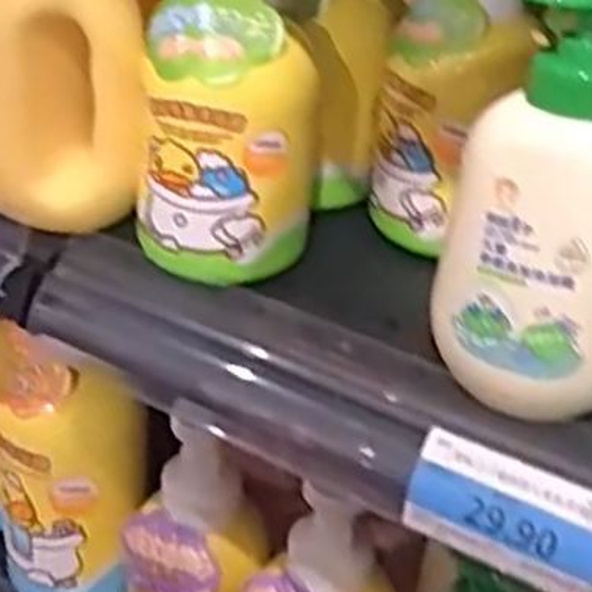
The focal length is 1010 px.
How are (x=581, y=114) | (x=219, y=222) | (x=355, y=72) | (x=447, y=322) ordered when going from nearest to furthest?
(x=581, y=114)
(x=447, y=322)
(x=219, y=222)
(x=355, y=72)

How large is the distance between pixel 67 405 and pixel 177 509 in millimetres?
86

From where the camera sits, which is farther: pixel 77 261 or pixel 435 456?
pixel 77 261

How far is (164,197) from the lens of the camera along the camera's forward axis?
0.443 m

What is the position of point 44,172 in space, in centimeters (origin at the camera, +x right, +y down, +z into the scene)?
(-12.1, -6.0, 48.1)

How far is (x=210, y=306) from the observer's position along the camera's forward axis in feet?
1.485

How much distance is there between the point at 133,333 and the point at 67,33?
5.42 inches

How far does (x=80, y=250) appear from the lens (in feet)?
1.564

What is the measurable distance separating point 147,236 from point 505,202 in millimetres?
178

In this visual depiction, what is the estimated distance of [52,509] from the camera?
624 mm

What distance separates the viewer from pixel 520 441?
39.4cm

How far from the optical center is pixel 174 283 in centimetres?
45.9

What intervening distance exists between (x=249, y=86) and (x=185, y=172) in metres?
0.047

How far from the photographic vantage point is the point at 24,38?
44.4cm

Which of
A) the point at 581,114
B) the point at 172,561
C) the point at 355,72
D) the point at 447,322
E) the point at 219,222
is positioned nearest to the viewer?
the point at 581,114

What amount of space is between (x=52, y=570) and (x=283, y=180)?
1.099 feet

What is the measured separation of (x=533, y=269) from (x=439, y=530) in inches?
4.18

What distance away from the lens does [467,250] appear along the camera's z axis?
0.370 m

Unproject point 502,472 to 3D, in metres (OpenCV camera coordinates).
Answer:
(0.075, 0.064, 0.381)

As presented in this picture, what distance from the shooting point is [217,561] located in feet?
1.919

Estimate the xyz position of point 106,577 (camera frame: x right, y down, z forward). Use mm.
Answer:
(-121, 177, 668)

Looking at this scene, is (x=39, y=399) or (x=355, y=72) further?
(x=39, y=399)
